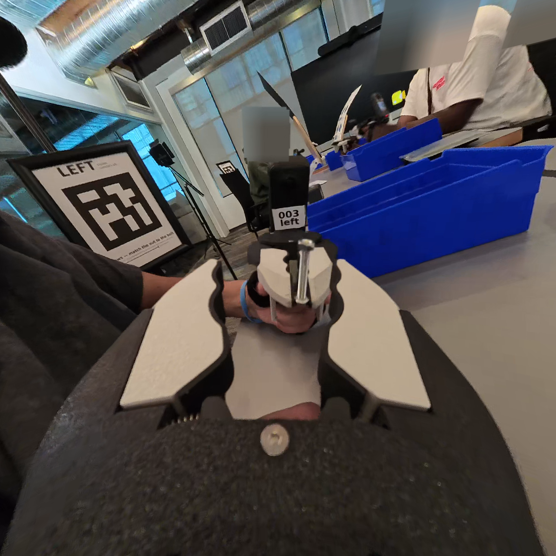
how far is the spot at pixel <374, 321> from the spot at pixel <25, 87> in real life
145.7in
How far are the spot at pixel <415, 374> and the spot at pixel <189, 94> from each other?
227.6in
Which is nearer in depth, the spot at pixel <415, 374> or the spot at pixel <25, 87>?
the spot at pixel <415, 374>
Depth to the spot at pixel <529, 89>, please.
35.5in
